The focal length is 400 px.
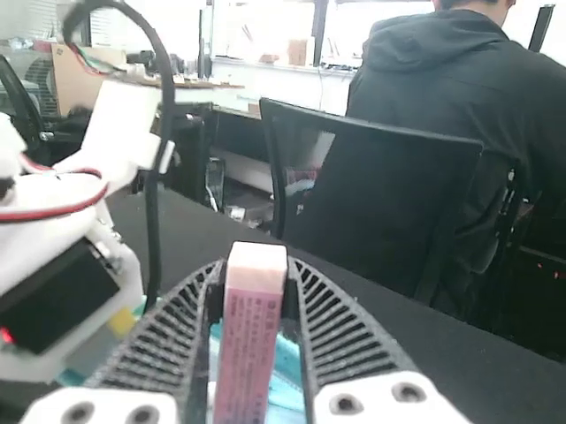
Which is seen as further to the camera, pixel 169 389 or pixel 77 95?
pixel 77 95

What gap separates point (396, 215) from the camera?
623 millimetres

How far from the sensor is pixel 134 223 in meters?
0.537

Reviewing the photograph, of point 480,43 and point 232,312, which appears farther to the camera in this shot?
point 480,43

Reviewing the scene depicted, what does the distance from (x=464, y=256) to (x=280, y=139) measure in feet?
1.250

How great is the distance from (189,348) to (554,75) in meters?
0.645

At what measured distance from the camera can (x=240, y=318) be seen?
118mm

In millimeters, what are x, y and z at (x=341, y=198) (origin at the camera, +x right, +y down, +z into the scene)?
(86, -23, 666)

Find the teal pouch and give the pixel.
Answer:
(285, 362)

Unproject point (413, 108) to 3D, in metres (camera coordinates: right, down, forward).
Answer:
(0.198, -0.168, 0.643)

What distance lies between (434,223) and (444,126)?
150 millimetres

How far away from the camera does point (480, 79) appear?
0.583 meters

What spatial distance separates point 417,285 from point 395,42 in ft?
1.310

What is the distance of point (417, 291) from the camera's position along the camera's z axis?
64.5 centimetres

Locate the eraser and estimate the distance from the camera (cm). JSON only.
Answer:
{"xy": [251, 327], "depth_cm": 12.0}

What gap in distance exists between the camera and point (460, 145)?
543 mm

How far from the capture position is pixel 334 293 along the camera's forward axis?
107 millimetres

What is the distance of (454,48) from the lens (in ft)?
1.979

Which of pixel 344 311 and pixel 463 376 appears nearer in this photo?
pixel 344 311
